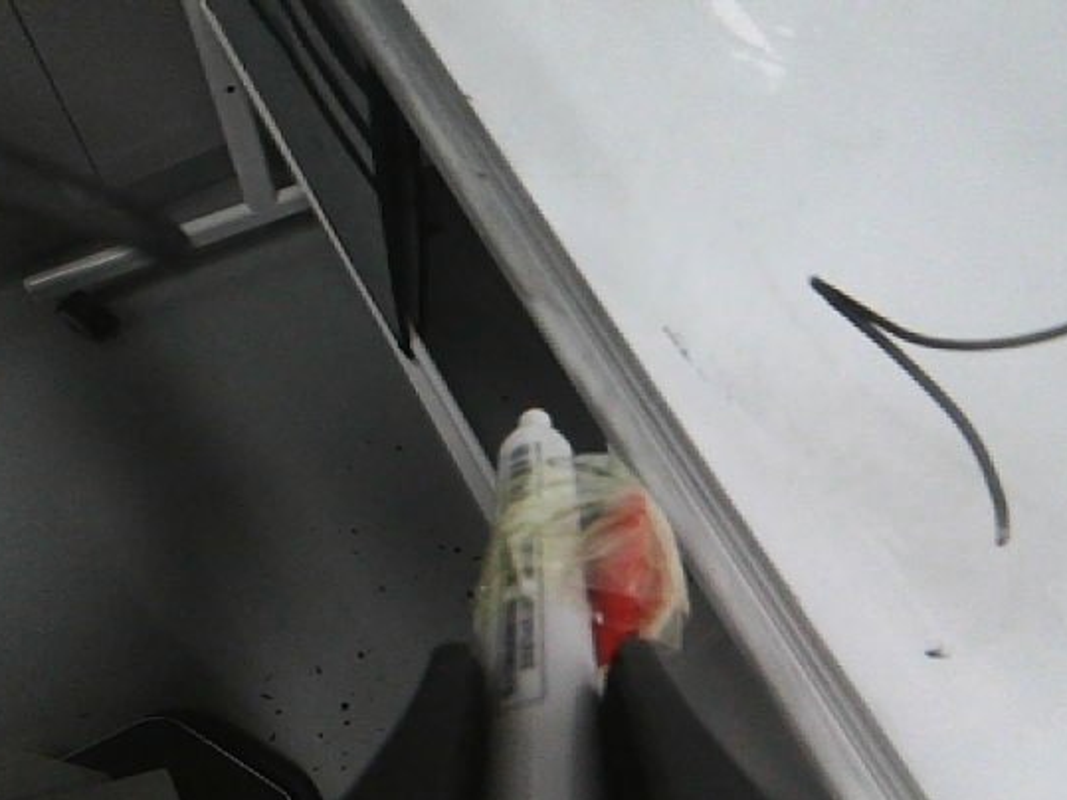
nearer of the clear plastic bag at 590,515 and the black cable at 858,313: The clear plastic bag
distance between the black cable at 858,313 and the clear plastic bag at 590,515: 121 mm
